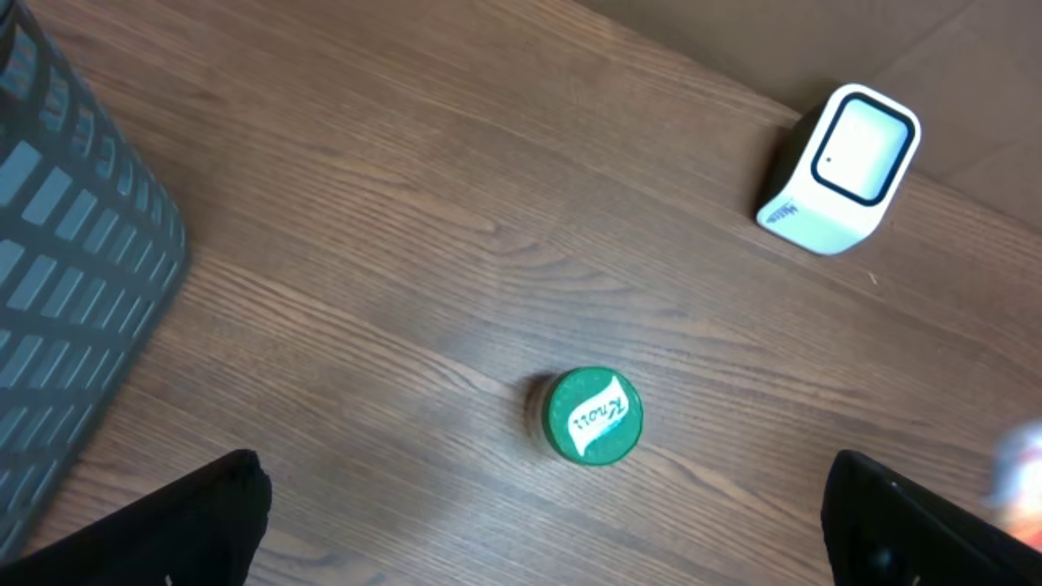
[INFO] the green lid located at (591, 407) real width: 6.7 cm
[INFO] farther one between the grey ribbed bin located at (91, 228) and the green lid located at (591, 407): The green lid
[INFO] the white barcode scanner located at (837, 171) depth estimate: 45.0 cm
